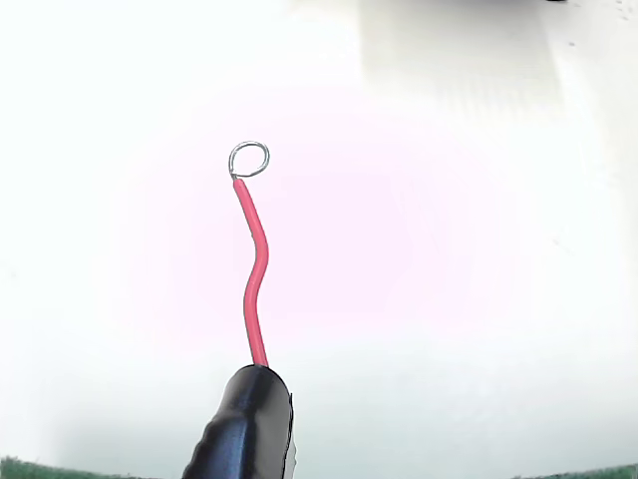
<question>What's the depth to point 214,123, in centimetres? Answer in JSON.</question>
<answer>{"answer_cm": 28.4}</answer>
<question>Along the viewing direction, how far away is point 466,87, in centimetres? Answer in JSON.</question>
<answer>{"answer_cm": 29.4}</answer>
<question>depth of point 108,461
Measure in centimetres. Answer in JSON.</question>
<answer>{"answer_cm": 22.3}</answer>
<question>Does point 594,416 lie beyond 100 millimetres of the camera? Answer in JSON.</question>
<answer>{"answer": true}</answer>
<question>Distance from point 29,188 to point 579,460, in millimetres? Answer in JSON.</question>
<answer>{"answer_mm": 250}</answer>
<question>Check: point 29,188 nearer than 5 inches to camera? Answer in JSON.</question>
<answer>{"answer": false}</answer>
